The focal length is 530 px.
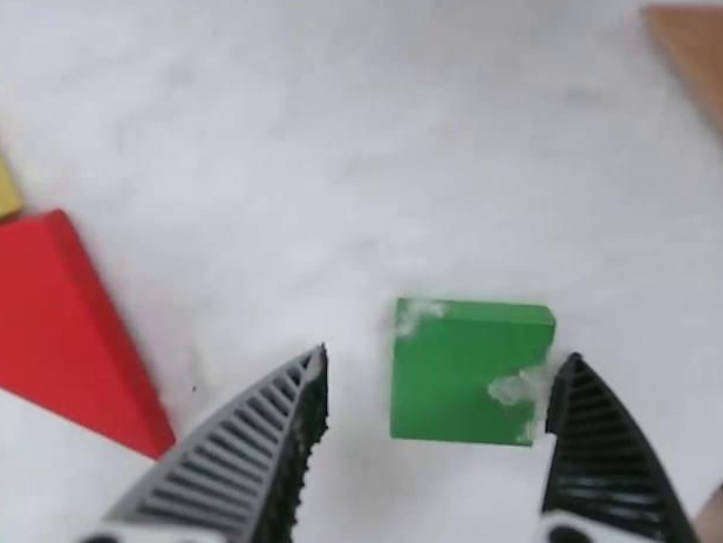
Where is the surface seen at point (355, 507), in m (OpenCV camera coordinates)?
(-0.002, 0.067, 0.151)

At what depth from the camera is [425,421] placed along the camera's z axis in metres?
0.128

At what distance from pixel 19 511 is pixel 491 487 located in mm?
146

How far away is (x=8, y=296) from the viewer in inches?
4.82

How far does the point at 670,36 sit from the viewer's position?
99 mm

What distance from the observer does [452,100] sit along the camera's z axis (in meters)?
0.108

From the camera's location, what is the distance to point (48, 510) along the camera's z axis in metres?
0.164

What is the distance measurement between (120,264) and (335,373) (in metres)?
0.059

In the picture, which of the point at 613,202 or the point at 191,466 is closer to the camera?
the point at 191,466

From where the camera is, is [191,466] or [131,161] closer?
[191,466]

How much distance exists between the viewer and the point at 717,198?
11.0 centimetres

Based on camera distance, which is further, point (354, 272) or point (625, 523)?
point (354, 272)

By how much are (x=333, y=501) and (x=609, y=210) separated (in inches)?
4.18

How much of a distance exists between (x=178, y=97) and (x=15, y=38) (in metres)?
0.036

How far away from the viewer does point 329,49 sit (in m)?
0.106

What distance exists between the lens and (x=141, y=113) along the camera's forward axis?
114 mm

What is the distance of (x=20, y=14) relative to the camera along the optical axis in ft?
0.357

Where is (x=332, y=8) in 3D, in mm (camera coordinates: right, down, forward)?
(-6, -51, 103)

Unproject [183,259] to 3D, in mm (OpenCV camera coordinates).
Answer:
(-43, -3, 127)

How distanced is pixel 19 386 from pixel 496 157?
12.6cm
